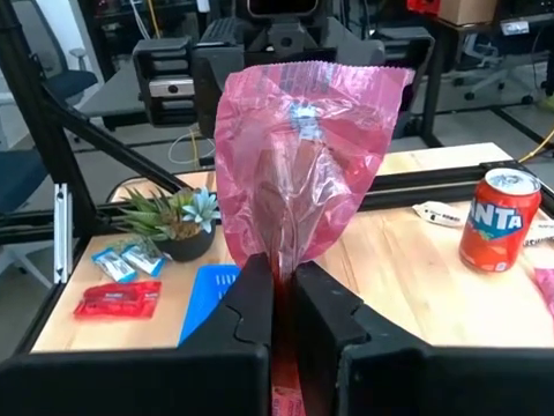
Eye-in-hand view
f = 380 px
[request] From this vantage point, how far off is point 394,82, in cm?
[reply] Looks like 10.4 centimetres.
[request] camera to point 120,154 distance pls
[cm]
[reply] Point 120,154 sits about 55.1 centimetres away.
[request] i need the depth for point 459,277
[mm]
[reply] It's 495 millimetres away.
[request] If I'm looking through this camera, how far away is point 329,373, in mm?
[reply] 64 millimetres, roughly.
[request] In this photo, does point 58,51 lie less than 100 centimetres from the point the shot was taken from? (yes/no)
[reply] No.
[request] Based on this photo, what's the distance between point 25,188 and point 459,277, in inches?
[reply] Just about 61.9 inches.
